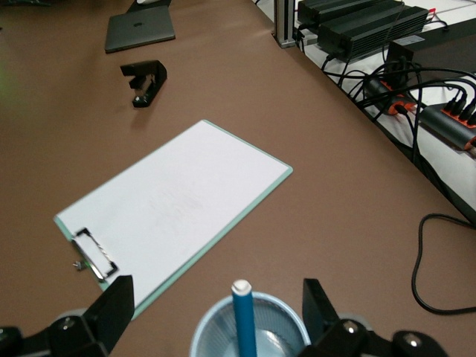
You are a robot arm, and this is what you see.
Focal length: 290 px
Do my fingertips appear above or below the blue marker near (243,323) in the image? Above
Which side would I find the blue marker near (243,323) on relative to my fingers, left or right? Right
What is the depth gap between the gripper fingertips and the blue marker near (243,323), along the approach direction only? 5.2 centimeters
